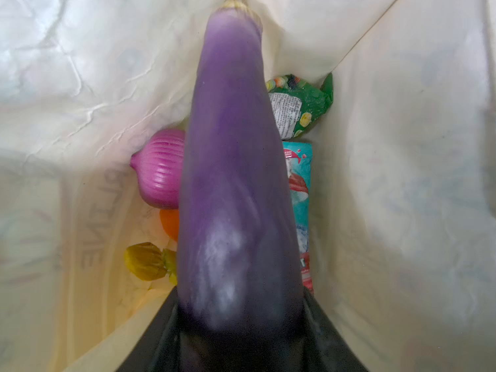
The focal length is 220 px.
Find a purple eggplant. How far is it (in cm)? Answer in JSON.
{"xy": [241, 290], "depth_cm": 6.6}
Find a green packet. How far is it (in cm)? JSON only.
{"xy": [300, 103], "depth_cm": 21.6}
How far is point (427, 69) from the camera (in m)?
0.106
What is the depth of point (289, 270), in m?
0.074
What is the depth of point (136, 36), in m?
0.123
